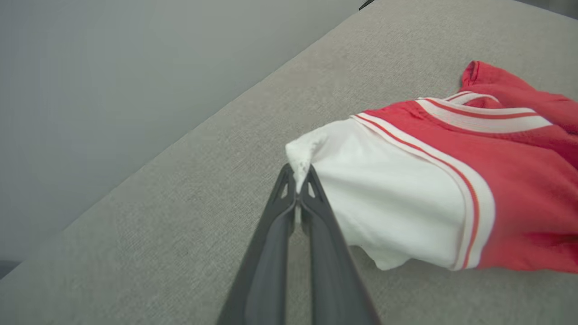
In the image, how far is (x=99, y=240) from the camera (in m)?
0.215

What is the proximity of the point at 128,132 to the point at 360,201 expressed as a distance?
48.3 centimetres

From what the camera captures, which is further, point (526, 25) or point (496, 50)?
point (526, 25)

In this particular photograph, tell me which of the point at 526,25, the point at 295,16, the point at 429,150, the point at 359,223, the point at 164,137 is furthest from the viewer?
the point at 295,16

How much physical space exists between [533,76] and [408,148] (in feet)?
0.872

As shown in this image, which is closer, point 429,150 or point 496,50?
point 429,150

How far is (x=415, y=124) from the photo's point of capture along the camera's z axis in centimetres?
18.3

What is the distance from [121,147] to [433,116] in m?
0.534

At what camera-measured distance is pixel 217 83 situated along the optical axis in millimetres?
513

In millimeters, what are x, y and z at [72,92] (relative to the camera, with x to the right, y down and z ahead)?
(-344, -99, 335)

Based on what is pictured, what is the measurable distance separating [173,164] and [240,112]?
105 mm

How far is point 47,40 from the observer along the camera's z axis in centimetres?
28.0

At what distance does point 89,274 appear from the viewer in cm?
19.5

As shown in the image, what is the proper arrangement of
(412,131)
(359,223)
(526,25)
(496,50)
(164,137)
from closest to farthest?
(359,223), (412,131), (496,50), (526,25), (164,137)

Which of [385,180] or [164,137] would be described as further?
[164,137]

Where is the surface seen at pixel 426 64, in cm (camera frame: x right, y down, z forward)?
(18.3, -12.0, 28.7)

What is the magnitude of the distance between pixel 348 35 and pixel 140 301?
43.6cm

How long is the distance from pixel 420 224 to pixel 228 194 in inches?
6.48

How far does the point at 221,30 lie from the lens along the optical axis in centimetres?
44.5

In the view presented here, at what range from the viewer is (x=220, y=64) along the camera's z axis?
1.600ft

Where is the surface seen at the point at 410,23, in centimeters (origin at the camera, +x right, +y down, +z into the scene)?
(20.0, -21.6, 35.4)

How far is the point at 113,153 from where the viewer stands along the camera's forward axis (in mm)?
438

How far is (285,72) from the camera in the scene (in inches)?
13.03
